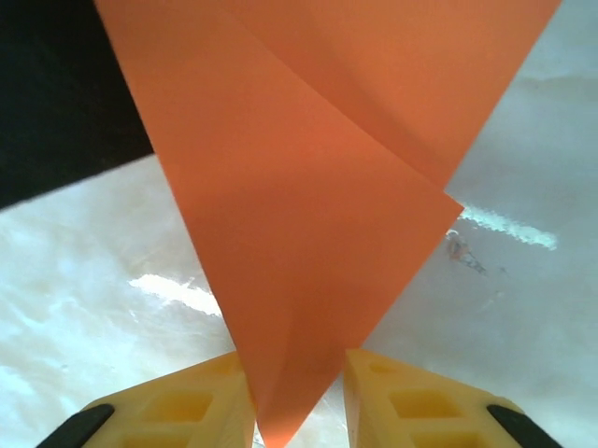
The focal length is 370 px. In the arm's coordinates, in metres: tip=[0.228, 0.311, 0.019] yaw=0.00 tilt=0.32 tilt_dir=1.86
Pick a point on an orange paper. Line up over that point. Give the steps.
Orange paper: pixel (312, 224)
Going straight down, the gripper lands at: (302, 364)
Error right in the picture ≈ 0.002 m
Error up in the picture ≈ 0.036 m
Picture right, in the arm's axes = (cos(yaw), sin(yaw)) = (cos(0.00), sin(0.00)) = (1.000, 0.000)
Picture up, in the arm's axes = (-sin(yaw), cos(yaw)) = (0.000, 1.000)
Move = error right × picture right + error up × picture up = 0.002 × (1.000, 0.000) + 0.036 × (0.000, 1.000) = (0.002, 0.036) m
New position = tip + move = (0.228, 0.311) + (0.002, 0.036) = (0.230, 0.347) m
Distance to move = √(0.002² + 0.036²) = 0.036 m
Already lined up (within 0.02 m)? 0.036 ≥ 0.02, so no
